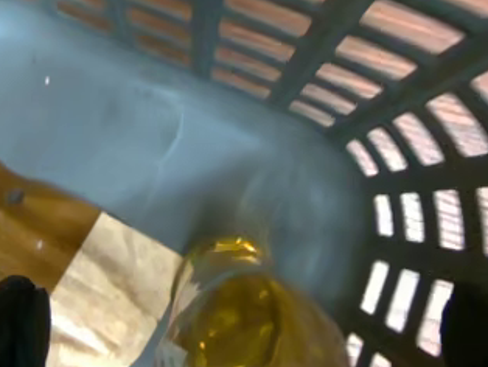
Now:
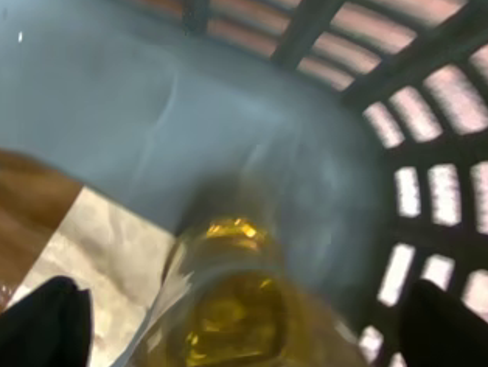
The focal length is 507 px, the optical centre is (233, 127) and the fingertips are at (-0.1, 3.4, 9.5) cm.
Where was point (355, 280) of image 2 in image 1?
[339, 291]
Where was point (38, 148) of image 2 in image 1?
[61, 177]
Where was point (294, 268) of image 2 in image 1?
[288, 278]
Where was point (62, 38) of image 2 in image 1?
[84, 81]
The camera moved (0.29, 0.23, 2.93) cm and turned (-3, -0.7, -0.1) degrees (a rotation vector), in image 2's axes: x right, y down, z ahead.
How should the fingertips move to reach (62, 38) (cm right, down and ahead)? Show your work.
In image 1: (84, 81)
Lens distortion: small
With the camera's turn undone = (84, 81) rotated by (3, 0.7, 0.1) degrees = (90, 54)
Shift in x = 90 - 62 = 28 px
Pixels from centre = 90 - 233 = -143 px
Depth = (focal length × move right - pixels from centre × move ahead) / shift = (507 × 0.29 - (-143) × 2.93) / 28 = (147.03 - (-418.99)) / 28 = 566.02 / 28 = 20.2 cm
Right of the camera = (x - centre x) × depth / focal length = (62 - 233) × 20.2 / 507 = -6.8 cm
Down from the camera = (y - centre y) × depth / focal length = (38 - 127) × 20.2 / 507 = -3.5 cm
From the fingertips = (right, down, depth) - fingertips = (-6.8, -3.5, 20.2) - (-0.1, 3.4, 9.5) = (-6.7, -6.9, 10.7) cm
Would the fingertips close on that exact spot? no
